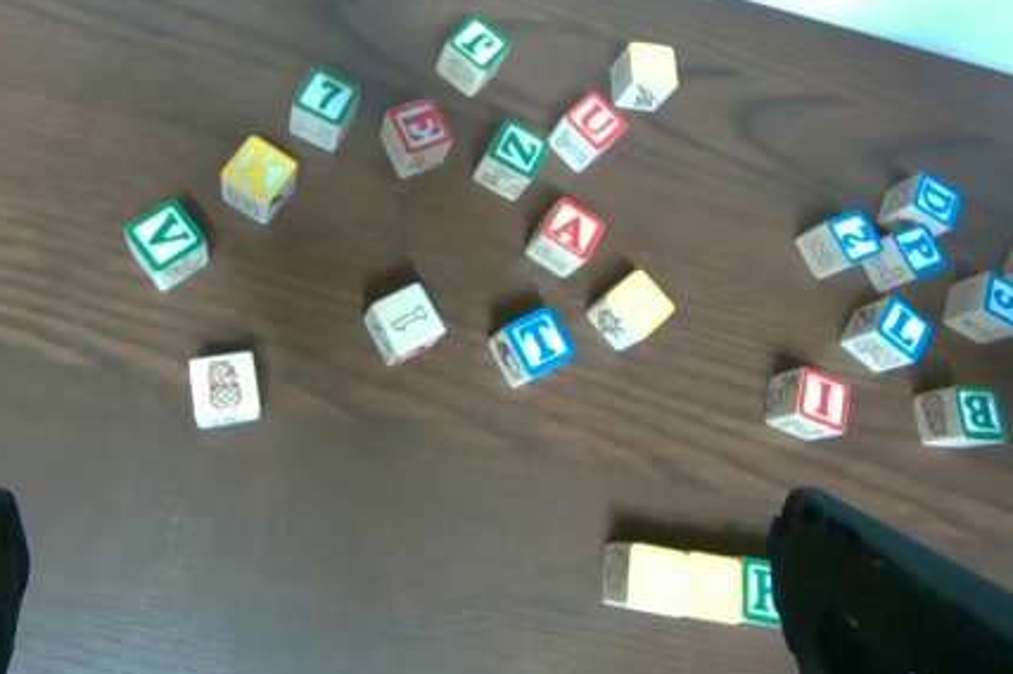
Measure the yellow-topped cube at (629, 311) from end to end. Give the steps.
True size ≈ 3.9 cm
Endpoints: (604, 334), (657, 287)
Size in the image = √((657 - 604)² + (334 - 287)²) = 71 px
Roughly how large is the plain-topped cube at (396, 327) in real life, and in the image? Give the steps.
True size ≈ 3.5 cm
Endpoints: (373, 339), (434, 308)
Size in the image = √((434 - 373)² + (339 - 308)²) = 68 px
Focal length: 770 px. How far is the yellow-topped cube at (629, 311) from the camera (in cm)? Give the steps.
Depth = focal length · true size / size in the image = 770 · 3.9 / 71 = 42.3 cm
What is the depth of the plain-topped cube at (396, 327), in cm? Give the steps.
Depth = focal length · true size / size in the image = 770 · 3.5 / 68 = 39.6 cm
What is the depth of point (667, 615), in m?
0.399
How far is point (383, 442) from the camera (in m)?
0.403
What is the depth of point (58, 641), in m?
0.347
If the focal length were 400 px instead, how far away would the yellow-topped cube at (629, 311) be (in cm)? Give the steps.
Depth = focal length · true size / size in the image = 400 · 3.9 / 71 = 22.0 cm
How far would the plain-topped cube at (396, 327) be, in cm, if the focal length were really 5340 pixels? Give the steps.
Depth = focal length · true size / size in the image = 5340 · 3.5 / 68 = 274.9 cm
